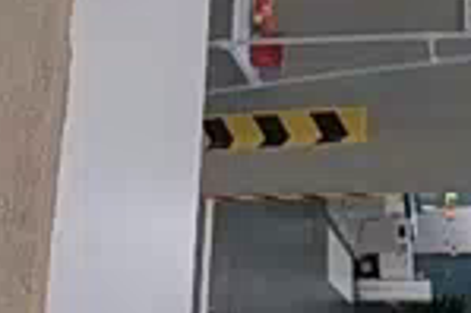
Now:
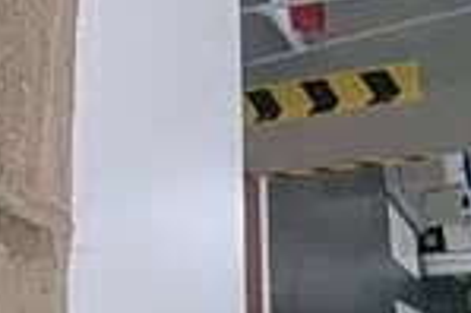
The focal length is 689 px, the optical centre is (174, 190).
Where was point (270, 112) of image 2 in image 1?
[222, 141]
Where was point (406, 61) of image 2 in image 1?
[355, 105]
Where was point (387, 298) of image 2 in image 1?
out of view
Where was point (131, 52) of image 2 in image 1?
[108, 157]
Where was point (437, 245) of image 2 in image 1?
[372, 271]
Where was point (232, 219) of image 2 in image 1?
[183, 296]
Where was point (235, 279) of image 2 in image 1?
out of view
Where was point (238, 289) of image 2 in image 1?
out of view
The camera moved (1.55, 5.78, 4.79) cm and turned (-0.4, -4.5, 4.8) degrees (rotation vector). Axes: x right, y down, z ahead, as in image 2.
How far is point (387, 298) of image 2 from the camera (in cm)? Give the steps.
Same point in image 1: out of view, so can't triangulate
Depth ~ 600.4 cm
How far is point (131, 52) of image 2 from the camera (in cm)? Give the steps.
Same point in image 1: (108, 157)
Lens distortion: small
With the camera's turn undone = (108, 157) rotated by (0.4, 4.5, -4.8) degrees = (160, 156)
Disparity in y = 156 - 52 = 104 px
Pixels from centre = 156 - 190 = -34 px
Depth = (focal length * move down - pixels from centre * move ahead) / disparity = (689 * 5.78 - (-34) * 4.79) / 104 = (3982.42 - (-162.86)) / 104 = 4145.28 / 104 = 39.9 cm
